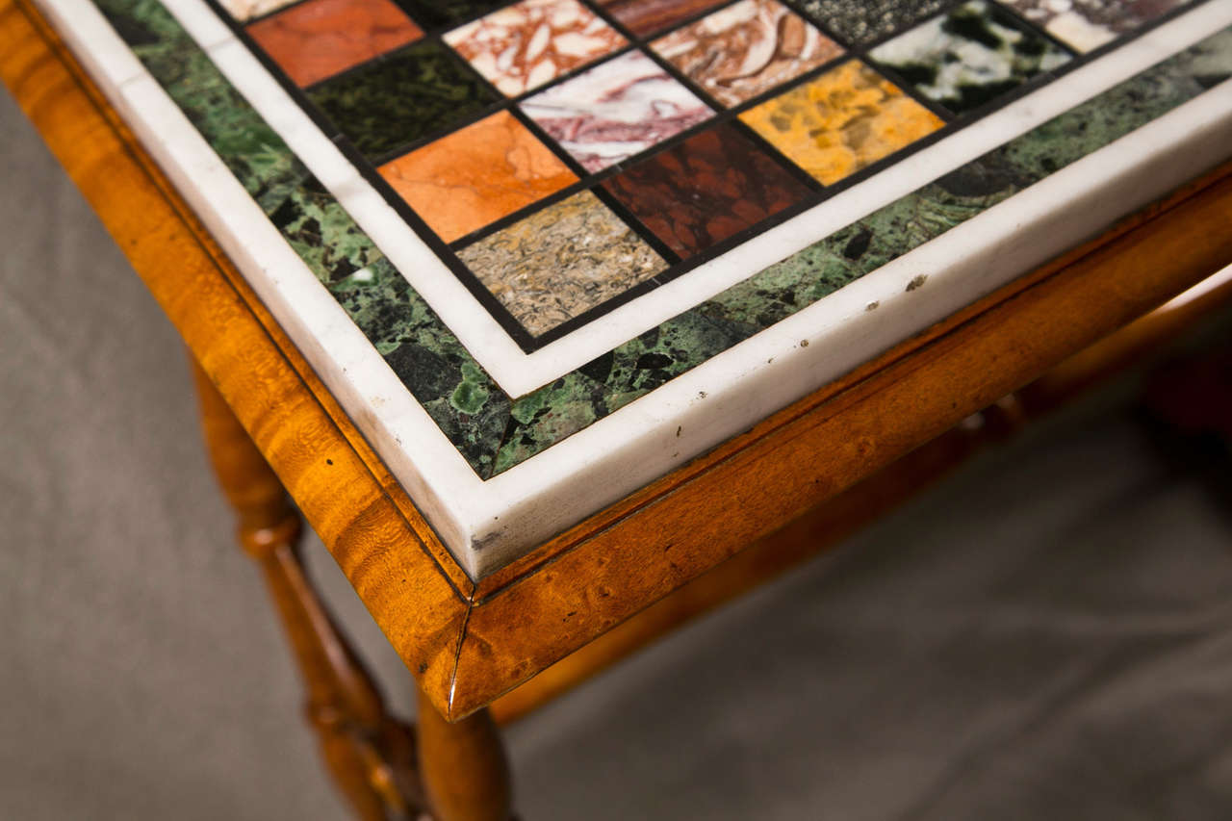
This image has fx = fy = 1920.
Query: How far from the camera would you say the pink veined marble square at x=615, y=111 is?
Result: 55.3cm.
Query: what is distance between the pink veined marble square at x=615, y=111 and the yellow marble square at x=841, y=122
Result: 6.5cm.
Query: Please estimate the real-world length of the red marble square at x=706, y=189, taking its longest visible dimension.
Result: 5.3cm.
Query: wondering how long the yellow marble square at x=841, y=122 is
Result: 5.3cm.
